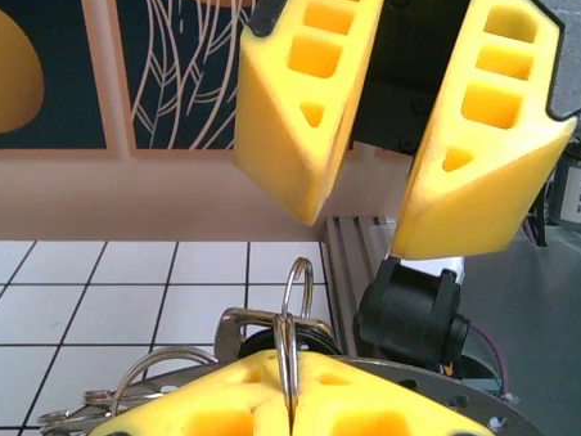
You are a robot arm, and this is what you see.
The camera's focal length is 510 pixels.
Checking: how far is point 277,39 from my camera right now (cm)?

Somewhere near 10.3 cm.

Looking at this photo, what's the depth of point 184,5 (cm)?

It's 61.2 cm away.

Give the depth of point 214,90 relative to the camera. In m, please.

Roughly 0.673 m.

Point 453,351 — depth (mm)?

Roughly 415 mm from the viewpoint.

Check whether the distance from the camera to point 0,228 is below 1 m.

yes

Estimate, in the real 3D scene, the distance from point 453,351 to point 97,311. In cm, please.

It's about 40.0 cm.

